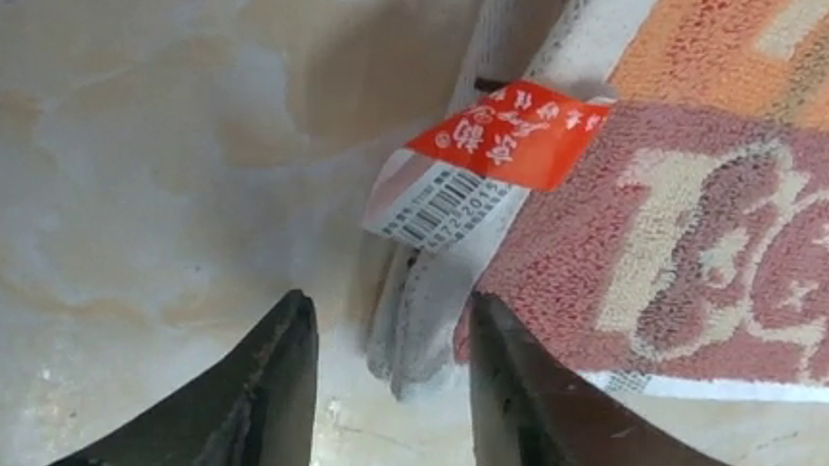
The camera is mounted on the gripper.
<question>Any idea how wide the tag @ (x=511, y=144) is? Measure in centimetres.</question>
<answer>1.5 cm.</answer>
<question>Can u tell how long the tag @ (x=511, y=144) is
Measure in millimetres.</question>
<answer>41 mm.</answer>
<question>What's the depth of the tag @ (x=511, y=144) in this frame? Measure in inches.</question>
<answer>4.9 in.</answer>
